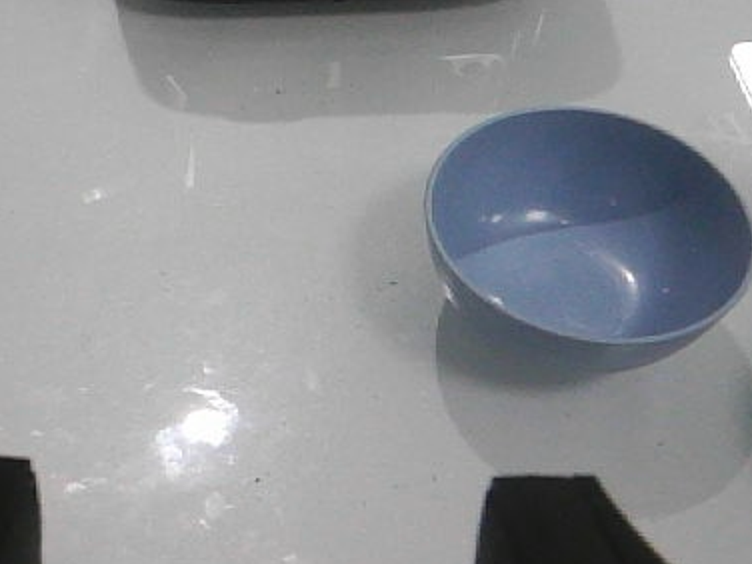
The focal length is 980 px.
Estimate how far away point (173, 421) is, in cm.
41.8
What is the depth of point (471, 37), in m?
0.575
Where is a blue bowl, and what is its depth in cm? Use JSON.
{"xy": [593, 241], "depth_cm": 46.9}
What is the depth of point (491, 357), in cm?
43.7
